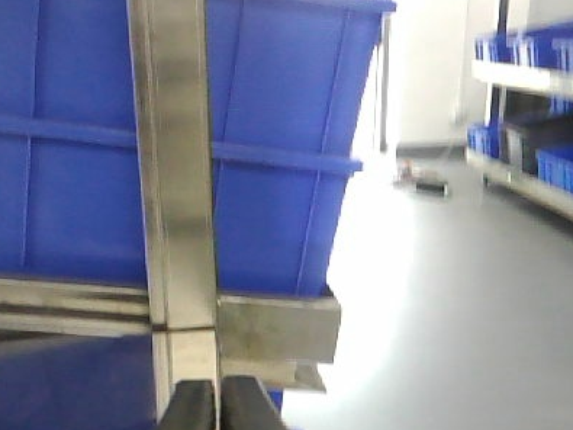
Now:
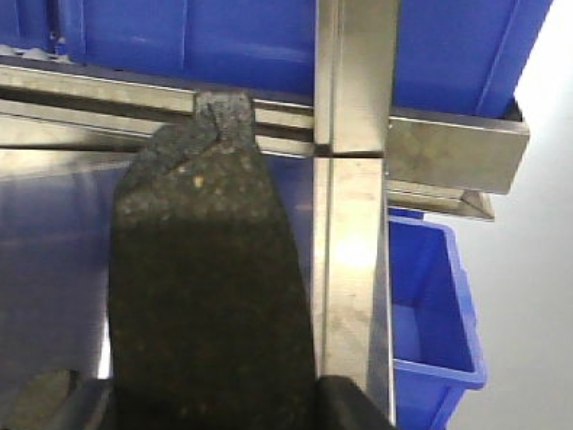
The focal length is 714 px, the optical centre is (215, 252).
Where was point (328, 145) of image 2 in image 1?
[164, 323]
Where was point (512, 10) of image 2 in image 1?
[311, 207]
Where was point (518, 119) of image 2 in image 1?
[330, 296]
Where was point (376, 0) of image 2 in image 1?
[192, 190]
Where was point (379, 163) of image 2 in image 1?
[212, 334]
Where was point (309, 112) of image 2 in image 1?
[145, 298]
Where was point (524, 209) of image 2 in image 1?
out of view
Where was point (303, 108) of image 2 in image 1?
[139, 295]
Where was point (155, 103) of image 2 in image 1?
out of view
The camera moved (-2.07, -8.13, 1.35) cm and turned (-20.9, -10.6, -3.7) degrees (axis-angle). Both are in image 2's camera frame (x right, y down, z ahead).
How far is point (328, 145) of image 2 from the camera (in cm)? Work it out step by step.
Same point in image 1: (164, 323)
Lens distortion: small
Without the rotation = (164, 323) rotated by (20.9, 10.6, 3.7) degrees = (303, 58)
Parallax in y = 58 - 145 = -87 px
Pixels from centre = 58 - 252 = -194 px
Depth = (focal length * move down - pixels from centre * move ahead) / parallax = (714 * (-8.13) - (-194) * 1.35) / (-87) = (-5804.82 - (-261.9)) / (-87) = -5542.92 / (-87) = 63.7 cm
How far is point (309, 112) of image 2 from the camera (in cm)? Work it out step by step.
Same point in image 1: (145, 298)
Lens distortion: small
Without the rotation = (145, 298) rotated by (20.9, 10.6, 3.7) degrees = (285, 30)
Parallax in y = 30 - 112 = -82 px
Pixels from centre = 30 - 252 = -222 px
Depth = (focal length * move down - pixels from centre * move ahead) / parallax = (714 * (-8.13) - (-222) * 1.35) / (-82) = (-5804.82 - (-299.7)) / (-82) = -5505.12 / (-82) = 67.1 cm
